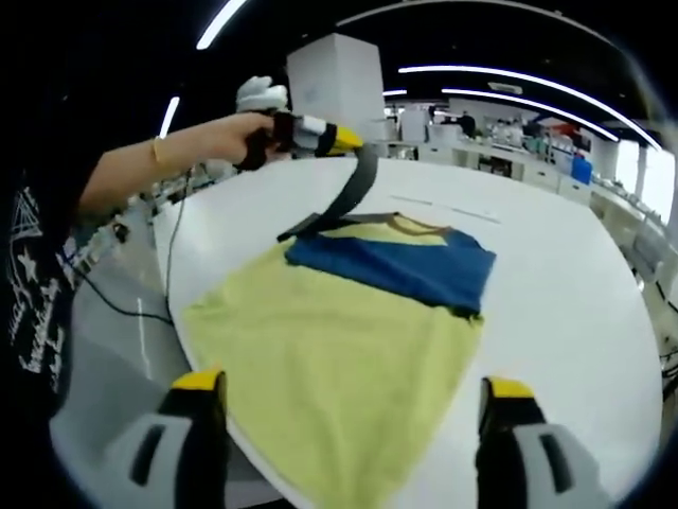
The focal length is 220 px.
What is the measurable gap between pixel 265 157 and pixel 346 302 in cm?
21.7

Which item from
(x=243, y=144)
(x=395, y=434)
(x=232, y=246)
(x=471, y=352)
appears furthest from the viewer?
(x=232, y=246)

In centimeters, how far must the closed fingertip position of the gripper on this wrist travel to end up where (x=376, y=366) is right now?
7.3

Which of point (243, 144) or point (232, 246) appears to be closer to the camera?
point (243, 144)

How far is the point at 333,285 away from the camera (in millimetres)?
284

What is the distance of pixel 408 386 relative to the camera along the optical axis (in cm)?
17.1

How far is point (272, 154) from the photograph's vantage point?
0.858 feet

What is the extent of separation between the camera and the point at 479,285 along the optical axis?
24.8 centimetres

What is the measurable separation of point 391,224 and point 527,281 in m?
0.263

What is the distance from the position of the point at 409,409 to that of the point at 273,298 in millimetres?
212

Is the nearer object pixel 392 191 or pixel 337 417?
pixel 337 417

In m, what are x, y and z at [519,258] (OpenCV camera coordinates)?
(0.268, -0.020, 0.276)

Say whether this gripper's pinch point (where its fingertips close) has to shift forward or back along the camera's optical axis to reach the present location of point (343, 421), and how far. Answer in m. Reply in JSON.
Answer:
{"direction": "forward", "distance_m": 0.027}

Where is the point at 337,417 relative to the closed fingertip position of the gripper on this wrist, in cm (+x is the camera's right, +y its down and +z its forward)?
(-2.0, 6.7, 3.0)

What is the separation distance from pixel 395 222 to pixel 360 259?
0.144m

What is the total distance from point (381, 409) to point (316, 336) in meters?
0.104

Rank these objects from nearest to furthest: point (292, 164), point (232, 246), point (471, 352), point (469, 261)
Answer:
point (471, 352), point (469, 261), point (232, 246), point (292, 164)

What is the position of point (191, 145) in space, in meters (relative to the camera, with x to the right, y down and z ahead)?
(-0.176, -0.141, 0.175)

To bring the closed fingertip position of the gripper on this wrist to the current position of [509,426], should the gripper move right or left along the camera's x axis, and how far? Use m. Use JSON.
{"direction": "right", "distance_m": 0.047}

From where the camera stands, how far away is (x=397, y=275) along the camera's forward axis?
0.284m

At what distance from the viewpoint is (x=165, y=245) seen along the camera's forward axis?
1.797ft

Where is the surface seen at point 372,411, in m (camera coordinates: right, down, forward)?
(0.020, 0.116, 0.158)

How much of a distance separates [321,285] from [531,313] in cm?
26.7

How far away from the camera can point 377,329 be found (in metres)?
0.224

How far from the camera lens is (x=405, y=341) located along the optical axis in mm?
207

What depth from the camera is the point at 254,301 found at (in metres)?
0.284
